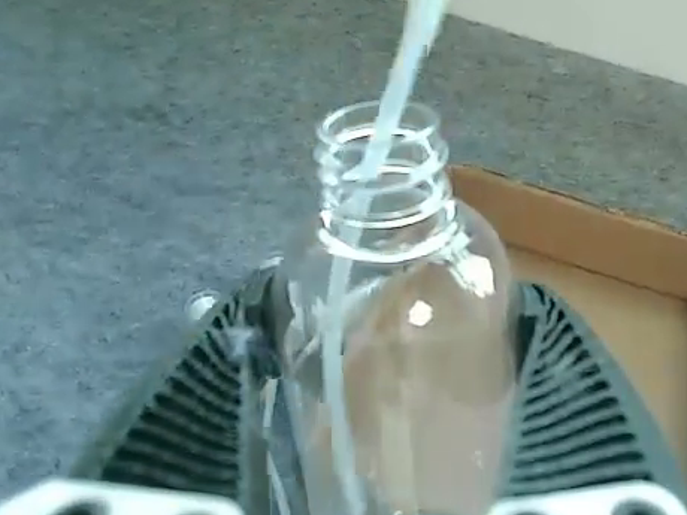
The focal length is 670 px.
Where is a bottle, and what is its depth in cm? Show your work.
Position in the image: (424, 324)
Edge pixels: (275, 311), (518, 311)
Size in the image = 518 − 275 = 243 px
Real size ≈ 4.0 cm
Distance = focal length × real size ÷ size in the image = 670 × 4.0 ÷ 243 = 11.0 cm
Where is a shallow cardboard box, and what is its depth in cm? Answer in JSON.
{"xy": [680, 305], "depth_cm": 32.3}
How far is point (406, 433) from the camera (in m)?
0.116
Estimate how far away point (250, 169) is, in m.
0.372
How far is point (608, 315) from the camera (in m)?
0.317
